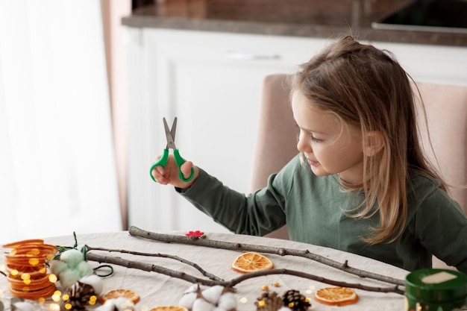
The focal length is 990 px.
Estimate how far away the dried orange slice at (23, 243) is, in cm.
150.4
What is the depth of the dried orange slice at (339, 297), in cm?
146.1
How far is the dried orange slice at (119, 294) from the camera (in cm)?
147.2
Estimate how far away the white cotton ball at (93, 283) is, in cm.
145.5
